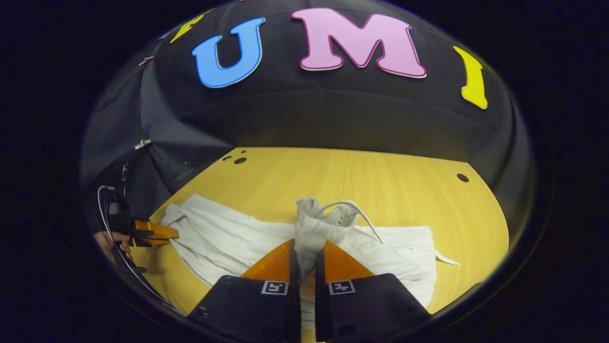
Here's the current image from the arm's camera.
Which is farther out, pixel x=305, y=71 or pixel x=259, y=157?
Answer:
pixel x=259, y=157
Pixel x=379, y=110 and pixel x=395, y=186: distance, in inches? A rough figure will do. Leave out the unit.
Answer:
11
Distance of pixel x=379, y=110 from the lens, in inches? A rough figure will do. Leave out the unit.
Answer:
16
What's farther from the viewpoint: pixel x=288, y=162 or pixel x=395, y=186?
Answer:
pixel x=288, y=162
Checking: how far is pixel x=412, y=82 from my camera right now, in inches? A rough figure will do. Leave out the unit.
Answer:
12
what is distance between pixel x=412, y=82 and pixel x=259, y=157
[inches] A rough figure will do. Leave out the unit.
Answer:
24
